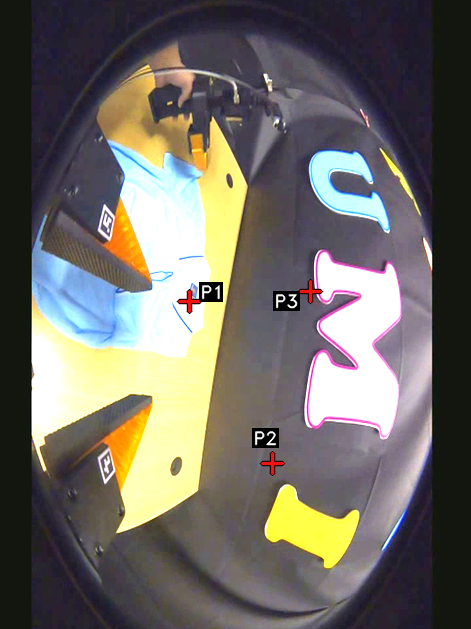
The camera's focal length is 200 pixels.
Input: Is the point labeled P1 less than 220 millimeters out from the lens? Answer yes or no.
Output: no
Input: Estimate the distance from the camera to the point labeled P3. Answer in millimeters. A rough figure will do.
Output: 427
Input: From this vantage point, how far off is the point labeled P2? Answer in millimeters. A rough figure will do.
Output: 347
